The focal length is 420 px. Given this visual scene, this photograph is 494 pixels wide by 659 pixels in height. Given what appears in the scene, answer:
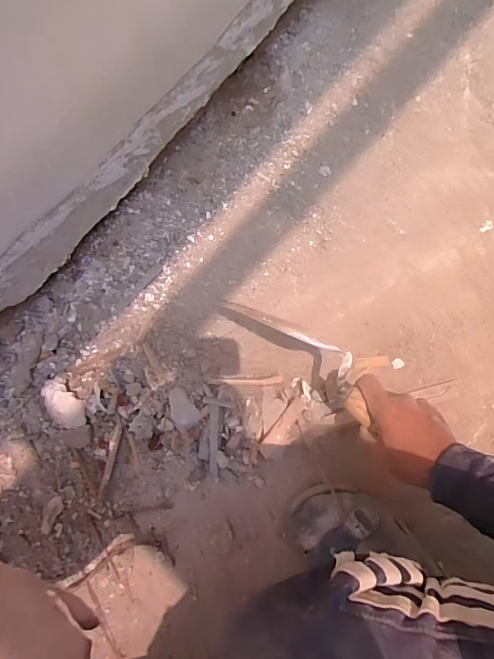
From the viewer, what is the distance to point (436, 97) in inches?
25.10

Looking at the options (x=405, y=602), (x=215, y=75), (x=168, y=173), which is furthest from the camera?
(x=168, y=173)

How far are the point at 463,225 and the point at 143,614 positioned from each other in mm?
698

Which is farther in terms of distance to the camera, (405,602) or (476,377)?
(476,377)

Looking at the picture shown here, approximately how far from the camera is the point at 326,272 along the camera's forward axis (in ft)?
2.009

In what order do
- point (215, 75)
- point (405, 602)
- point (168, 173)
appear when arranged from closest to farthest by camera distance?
point (405, 602) < point (215, 75) < point (168, 173)

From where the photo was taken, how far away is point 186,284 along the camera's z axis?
623 millimetres

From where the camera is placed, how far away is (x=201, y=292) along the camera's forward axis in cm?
62.3

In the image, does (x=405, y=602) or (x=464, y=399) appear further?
(x=464, y=399)

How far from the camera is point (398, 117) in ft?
2.094

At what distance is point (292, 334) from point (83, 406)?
1.057 feet

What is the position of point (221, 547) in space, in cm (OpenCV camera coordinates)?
(-3.5, 29.2, 56.7)

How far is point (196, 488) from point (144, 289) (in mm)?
291

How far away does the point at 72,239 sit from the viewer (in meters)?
0.555

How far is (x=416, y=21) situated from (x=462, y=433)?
2.037 ft

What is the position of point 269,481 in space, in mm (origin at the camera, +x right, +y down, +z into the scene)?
(31, 208, 578)

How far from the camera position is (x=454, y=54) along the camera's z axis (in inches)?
25.40

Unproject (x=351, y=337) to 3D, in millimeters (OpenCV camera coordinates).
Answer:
(147, 12, 597)

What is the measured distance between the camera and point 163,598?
1.870ft

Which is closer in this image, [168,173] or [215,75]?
[215,75]

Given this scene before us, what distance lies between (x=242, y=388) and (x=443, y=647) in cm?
38.4

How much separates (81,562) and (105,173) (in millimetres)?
518

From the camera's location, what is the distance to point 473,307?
23.40 inches
